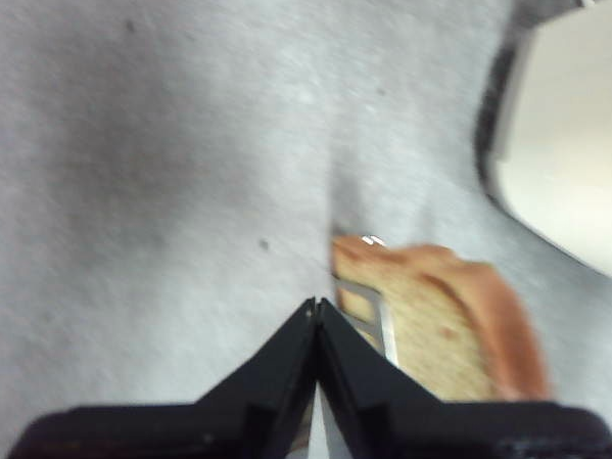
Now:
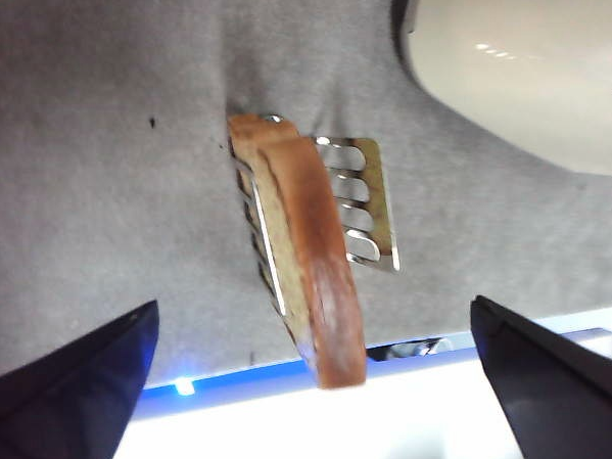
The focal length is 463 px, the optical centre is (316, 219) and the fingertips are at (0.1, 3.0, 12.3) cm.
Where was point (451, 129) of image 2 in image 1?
[529, 251]
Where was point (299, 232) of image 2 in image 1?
[509, 366]
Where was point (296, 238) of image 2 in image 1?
[504, 372]
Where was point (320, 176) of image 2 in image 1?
[516, 306]
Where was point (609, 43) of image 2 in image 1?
out of view
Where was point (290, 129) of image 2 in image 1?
[447, 254]
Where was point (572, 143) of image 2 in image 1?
out of view
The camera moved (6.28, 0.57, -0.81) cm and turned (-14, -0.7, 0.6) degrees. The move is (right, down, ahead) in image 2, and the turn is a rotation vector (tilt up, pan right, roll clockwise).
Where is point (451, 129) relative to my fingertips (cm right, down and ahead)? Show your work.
Same point in image 1: (529, 251)
Lens distortion: small
Corrected for the turn = (529, 251) rotated by (14, 0.7, -0.6) degrees = (539, 134)
Disparity in x = 539 − 451 = 88 px
Pixels from centre = 539 − 316 = 223 px
Depth = (focal length × move right − pixels from centre × move ahead) ÷ disparity = (463 × 6.28 − 223 × (-0.81)) ÷ 88 = (2907.64 − (-180.63)) ÷ 88 = 3088.27 ÷ 88 = 35.1 cm
Right of the camera = (x − centre x) × depth ÷ focal length = (451 − 316) × 35.1 ÷ 463 = 10.2 cm
Down from the camera = (y − centre y) × depth ÷ focal length = (129 − 219) × 35.1 ÷ 463 = -6.8 cm
From the fingertips = (right, down, depth) − fingertips = (10.2, -6.8, 35.1) − (0.1, 3.0, 12.3) = (10.1, -9.8, 22.8) cm
Between the fingers? no
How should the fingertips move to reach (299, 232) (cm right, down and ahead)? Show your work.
Same point in image 1: (509, 366)
Lens distortion: small
Corrected for the turn = (509, 366) rotated by (14, 0.7, -0.6) degrees = (508, 247)
Disparity in x = 508 − 299 = 209 px
Pixels from centre = 508 − 316 = 192 px
Depth = (focal length × move right − pixels from centre × move ahead) ÷ disparity = (463 × 6.28 − 192 × (-0.81)) ÷ 209 = (2907.64 − (-155.52)) ÷ 209 = 3063.16 ÷ 209 = 14.7 cm
Right of the camera = (x − centre x) × depth ÷ focal length = (299 − 316) × 14.7 ÷ 463 = -0.5 cm
Down from the camera = (y − centre y) × depth ÷ focal length = (232 − 219) × 14.7 ÷ 463 = 0.4 cm
From the fingertips = (right, down, depth) − fingertips = (-0.5, 0.4, 14.7) − (0.1, 3.0, 12.3) = (-0.6, -2.6, 2.4) cm
Between the fingers? no
